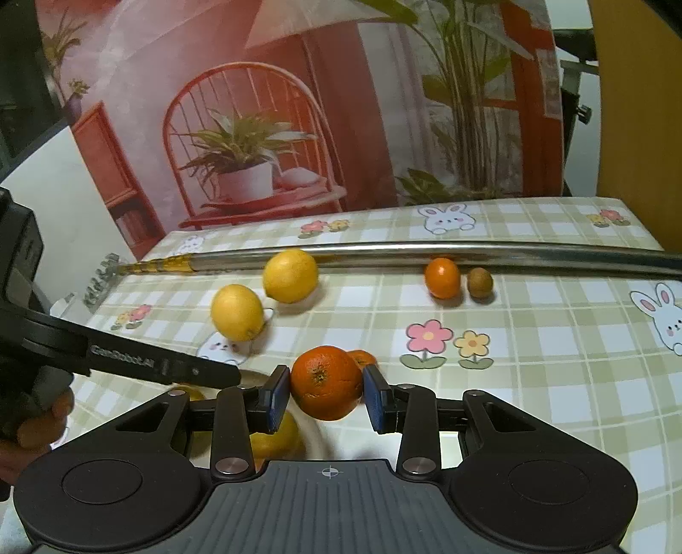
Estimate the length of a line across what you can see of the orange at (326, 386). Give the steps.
Real size ≈ 3.3 cm
Opposite edges: (326, 345), (326, 420)
Apparent size = 420 - 345 = 75 px
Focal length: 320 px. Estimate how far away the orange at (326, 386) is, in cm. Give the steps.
Depth = focal length * real size / apparent size = 320 * 3.3 / 75 = 14.1 cm
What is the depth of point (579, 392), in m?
0.179
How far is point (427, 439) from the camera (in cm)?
6.7
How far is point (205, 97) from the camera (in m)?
0.565
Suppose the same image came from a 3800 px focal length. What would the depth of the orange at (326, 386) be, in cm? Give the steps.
Depth = focal length * real size / apparent size = 3800 * 3.3 / 75 = 167.2 cm
